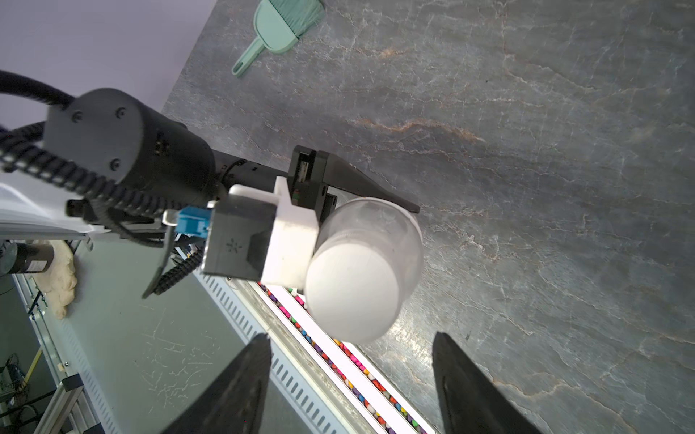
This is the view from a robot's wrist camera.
Q: you're the gripper. is the white cap @ column 351, row 290 less than 5.6 centimetres from your fingertips?
Options: No | Yes
A: Yes
